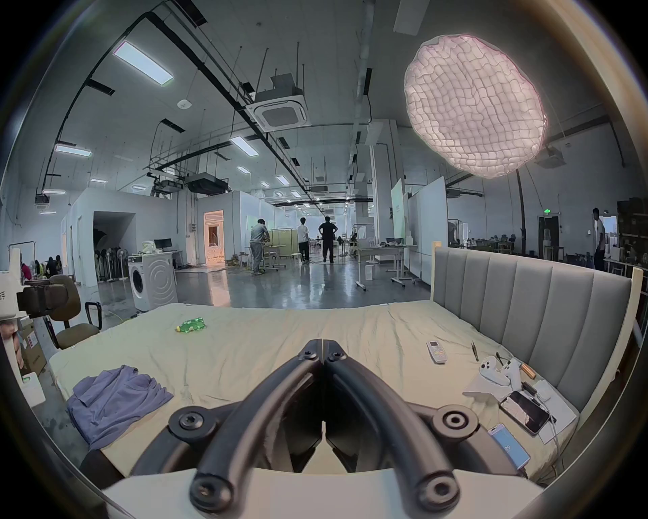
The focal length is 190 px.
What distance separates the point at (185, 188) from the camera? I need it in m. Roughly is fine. 6.2 meters
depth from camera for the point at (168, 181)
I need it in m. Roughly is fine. 5.5 meters
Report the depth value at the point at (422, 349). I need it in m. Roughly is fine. 0.6 meters
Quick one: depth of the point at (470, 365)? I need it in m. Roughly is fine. 0.5 meters
